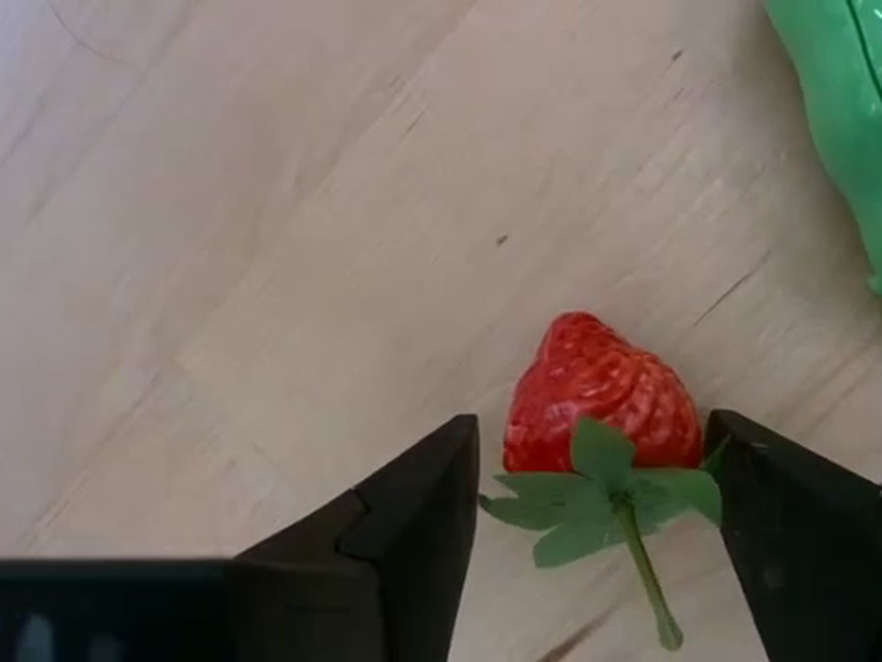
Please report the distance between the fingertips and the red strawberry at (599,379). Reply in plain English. Something like 2.7 cm.
